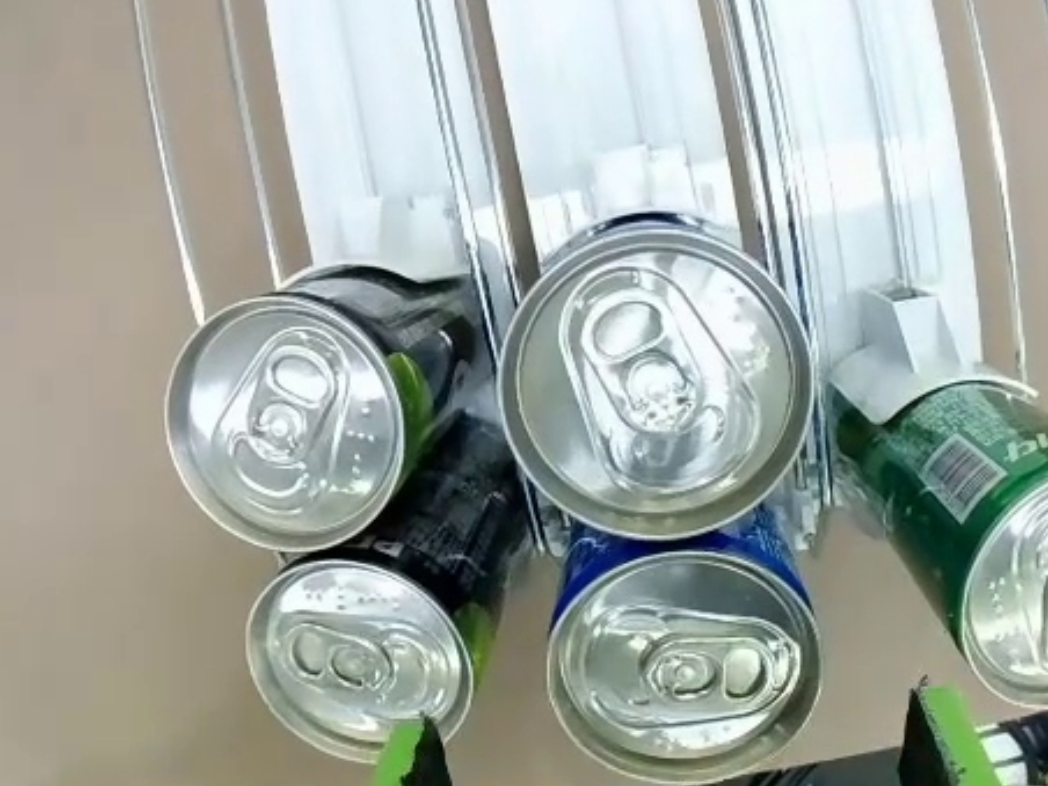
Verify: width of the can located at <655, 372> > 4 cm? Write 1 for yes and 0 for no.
1
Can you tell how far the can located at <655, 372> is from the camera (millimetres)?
133
